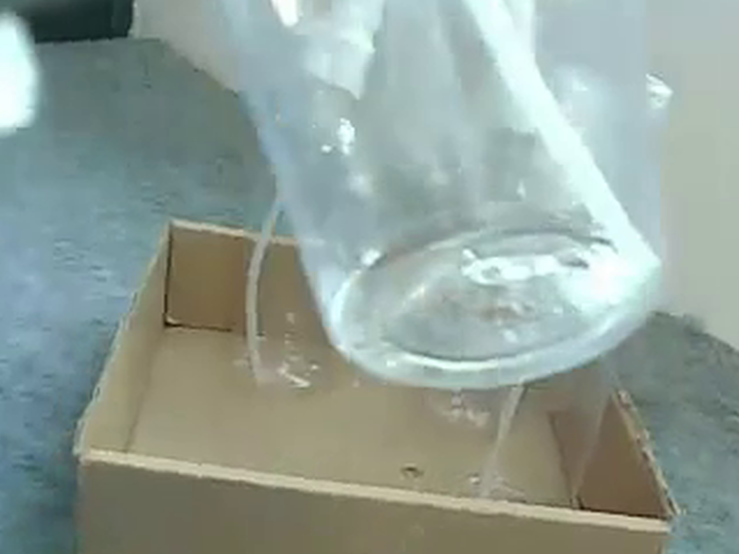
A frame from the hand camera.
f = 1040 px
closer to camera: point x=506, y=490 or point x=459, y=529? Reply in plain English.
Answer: Of point x=506, y=490 and point x=459, y=529, the one in front from the camera's view is point x=459, y=529.
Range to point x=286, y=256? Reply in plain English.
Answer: From the lens, point x=286, y=256 is about 38.0 centimetres away.
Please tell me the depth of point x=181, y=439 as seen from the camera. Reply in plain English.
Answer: Point x=181, y=439 has a depth from the camera of 33.2 centimetres.
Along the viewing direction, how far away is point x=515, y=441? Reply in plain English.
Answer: The camera sees point x=515, y=441 at a depth of 36.4 centimetres.
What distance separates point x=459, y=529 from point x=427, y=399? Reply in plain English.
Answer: distance from point x=459, y=529 to point x=427, y=399 is roughly 12.0 centimetres
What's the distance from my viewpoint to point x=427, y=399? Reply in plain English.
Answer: From the viewpoint of this photo, point x=427, y=399 is 37.8 centimetres away.
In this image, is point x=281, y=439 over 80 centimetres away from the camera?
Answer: No.
